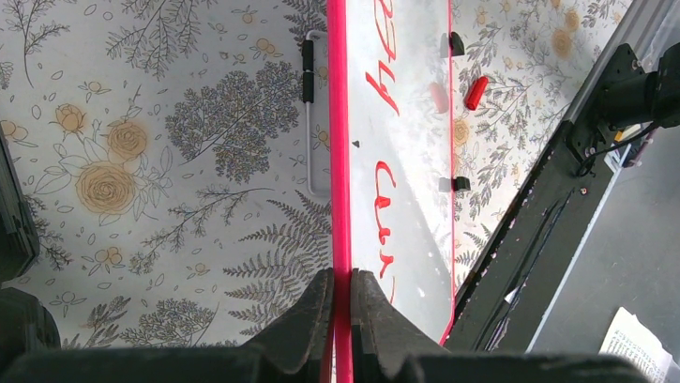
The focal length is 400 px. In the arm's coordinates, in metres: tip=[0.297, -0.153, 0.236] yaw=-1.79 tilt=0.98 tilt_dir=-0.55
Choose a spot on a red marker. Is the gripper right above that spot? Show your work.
Red marker: at (476, 89)
Where the gripper would land: (238, 256)
Error right in the picture ≈ 0.261 m
Error up in the picture ≈ 0.188 m
Picture right, in the arm's axes = (cos(yaw), sin(yaw)) = (cos(-1.79), sin(-1.79)) = (-0.217, -0.976)
Picture up, in the arm's axes = (-sin(yaw), cos(yaw)) = (0.976, -0.217)
Move = error right × picture right + error up × picture up = 0.261 × (-0.217, -0.976) + 0.188 × (0.976, -0.217) = (0.127, -0.296) m
Goal = tip + move = (0.297, -0.153) + (0.127, -0.296) = (0.424, -0.449) m
Distance to move = √(0.127² + (-0.296)²) = 0.322 m
Lined up (within 0.02 m)? 0.322 ≥ 0.02, so no
